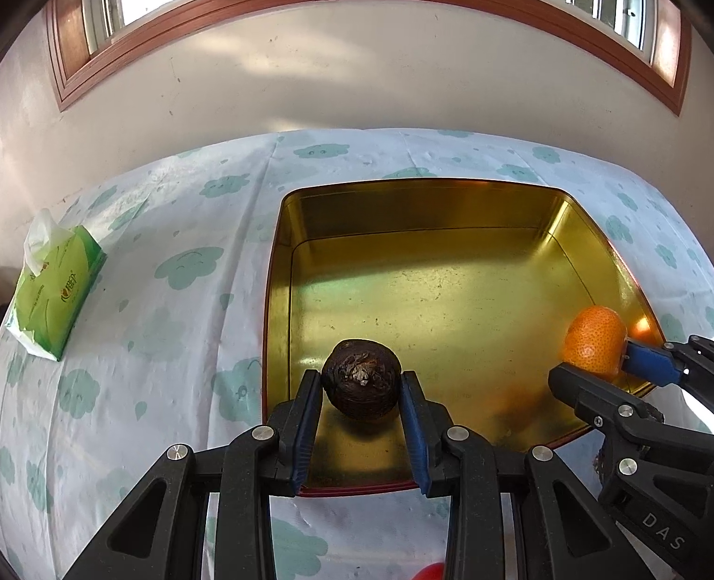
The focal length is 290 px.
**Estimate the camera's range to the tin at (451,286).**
Around 19.3 centimetres.

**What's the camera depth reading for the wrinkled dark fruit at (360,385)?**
Around 10.7 centimetres.

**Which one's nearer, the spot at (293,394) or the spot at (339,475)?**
The spot at (339,475).

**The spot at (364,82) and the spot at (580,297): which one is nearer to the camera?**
The spot at (580,297).

